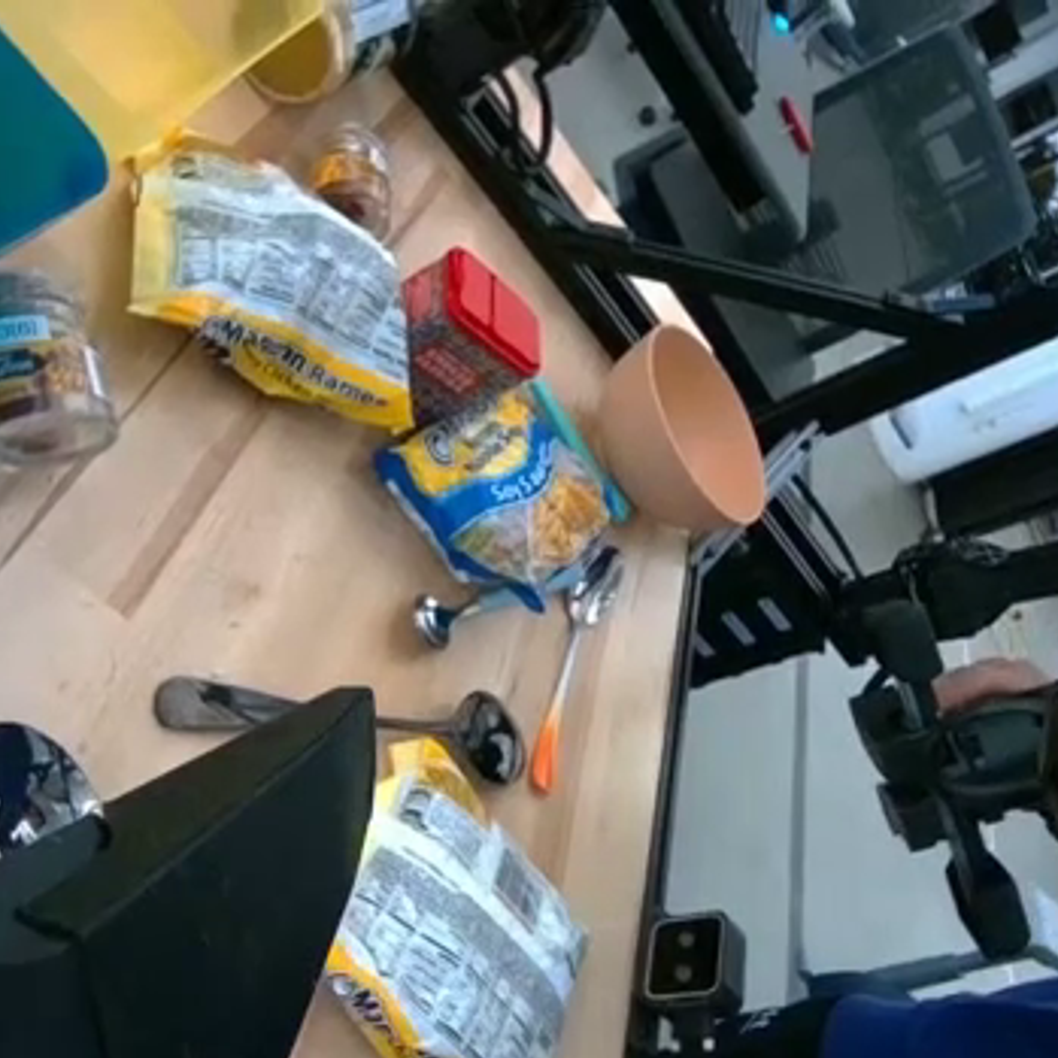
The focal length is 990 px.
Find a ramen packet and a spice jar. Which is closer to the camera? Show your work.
Ramen packet: pixel (265, 274), depth ≈ 40.3 cm
Spice jar: pixel (28, 362), depth ≈ 31.1 cm
Comparison: 31.1 < 40.3
Answer: spice jar
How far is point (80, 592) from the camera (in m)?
0.34
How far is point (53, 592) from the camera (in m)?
0.33
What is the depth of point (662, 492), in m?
0.64
